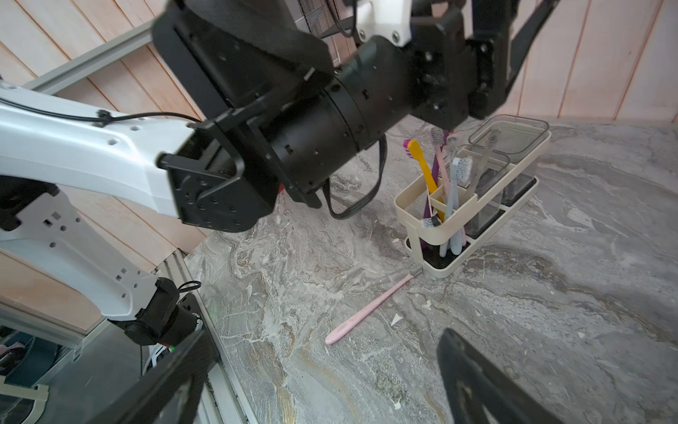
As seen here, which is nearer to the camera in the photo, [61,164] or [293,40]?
[293,40]

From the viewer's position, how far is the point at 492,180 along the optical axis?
0.310 meters

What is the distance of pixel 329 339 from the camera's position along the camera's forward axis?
0.367m

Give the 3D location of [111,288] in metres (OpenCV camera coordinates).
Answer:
(-0.293, 0.102, 0.325)

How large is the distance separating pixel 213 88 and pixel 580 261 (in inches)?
17.65

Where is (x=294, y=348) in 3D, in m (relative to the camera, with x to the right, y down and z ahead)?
(-0.050, 0.210, 0.384)

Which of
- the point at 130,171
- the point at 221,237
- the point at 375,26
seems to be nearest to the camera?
the point at 375,26

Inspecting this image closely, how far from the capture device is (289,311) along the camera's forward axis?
43.2 cm

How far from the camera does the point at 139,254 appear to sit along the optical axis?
0.664m

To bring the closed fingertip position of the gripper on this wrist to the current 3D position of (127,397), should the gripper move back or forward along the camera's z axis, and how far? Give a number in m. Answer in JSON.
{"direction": "back", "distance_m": 0.039}

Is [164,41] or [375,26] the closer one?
[164,41]

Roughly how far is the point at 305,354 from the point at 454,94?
374mm

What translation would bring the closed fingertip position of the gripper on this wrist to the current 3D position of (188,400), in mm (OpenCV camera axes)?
(-42, 4, -23)

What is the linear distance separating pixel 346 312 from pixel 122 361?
1.709 ft

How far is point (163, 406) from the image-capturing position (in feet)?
0.202

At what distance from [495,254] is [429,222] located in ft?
0.434

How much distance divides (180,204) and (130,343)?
576mm

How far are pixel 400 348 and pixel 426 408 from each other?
0.209 feet

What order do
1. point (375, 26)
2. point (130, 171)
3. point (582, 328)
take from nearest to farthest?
point (375, 26), point (130, 171), point (582, 328)

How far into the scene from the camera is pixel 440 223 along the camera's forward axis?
315 millimetres

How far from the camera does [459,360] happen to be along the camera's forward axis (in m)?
0.086

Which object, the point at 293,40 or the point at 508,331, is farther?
the point at 508,331

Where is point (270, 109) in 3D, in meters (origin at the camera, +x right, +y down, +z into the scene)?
(-0.032, -0.055, 0.140)

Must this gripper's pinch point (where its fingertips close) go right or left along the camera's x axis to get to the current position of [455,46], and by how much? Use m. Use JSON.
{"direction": "right", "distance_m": 0.073}

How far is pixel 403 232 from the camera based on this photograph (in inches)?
17.52

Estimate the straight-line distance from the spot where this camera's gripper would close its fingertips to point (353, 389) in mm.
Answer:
283

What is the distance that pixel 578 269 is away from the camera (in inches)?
11.89
